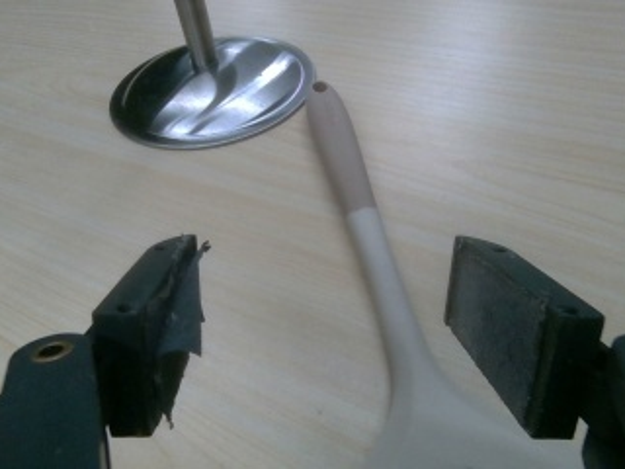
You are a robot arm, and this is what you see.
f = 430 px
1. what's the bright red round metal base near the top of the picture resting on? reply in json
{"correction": "the round metal base is shiny silver, not bright red", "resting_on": "a light wood-grain surface"}
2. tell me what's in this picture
two dark gripper fingers reach over a pale wood-grain table where a light-coloured utensil with a tan handle lies near a shiny round metal base with a pole.
3. Is the camera more than 6.7 inches away from the stand near 208,88?
yes
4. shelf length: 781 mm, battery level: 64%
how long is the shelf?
781 mm
5. Work out how far pixel 393,413 is from the camera's viewpoint.
5.9 inches
6. Please give distance of the point near 377,264 from pixel 38,120.
10.5 inches
